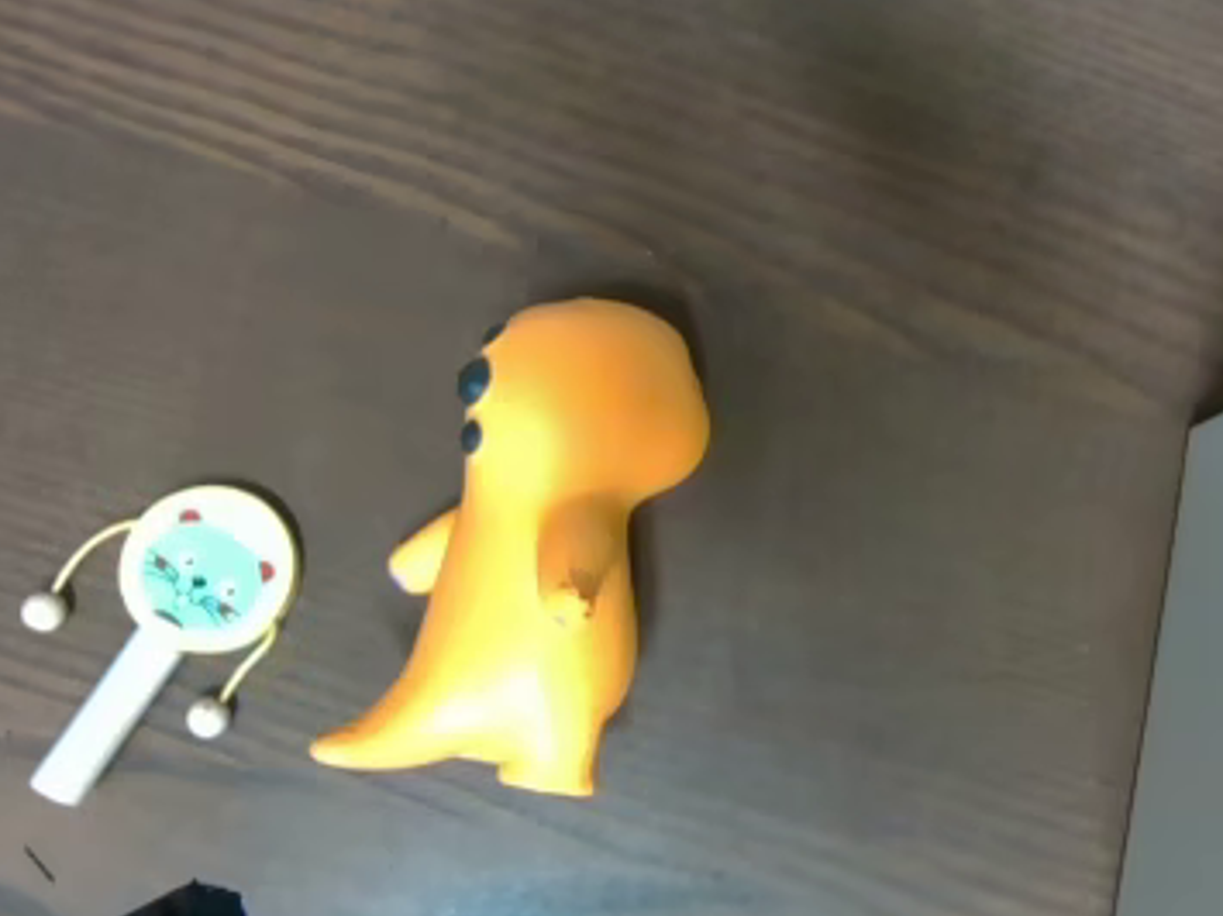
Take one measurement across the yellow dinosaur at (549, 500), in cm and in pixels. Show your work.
Physical span ≈ 13.3 cm
Edge pixels: (454, 761), (623, 301)
Span in pixels = √((623 − 454)² + (761 − 301)²) = 490 px
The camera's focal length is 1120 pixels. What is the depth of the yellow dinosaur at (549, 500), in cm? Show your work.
Distance = focal length × physical span ÷ span in pixels = 1120 × 13.3 ÷ 490 = 30.4 cm
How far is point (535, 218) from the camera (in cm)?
36.3
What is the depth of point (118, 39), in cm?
35.7
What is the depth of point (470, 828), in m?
0.342
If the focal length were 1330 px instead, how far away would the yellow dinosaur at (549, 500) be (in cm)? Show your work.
Distance = focal length × physical span ÷ span in pixels = 1330 × 13.3 ÷ 490 = 36.1 cm
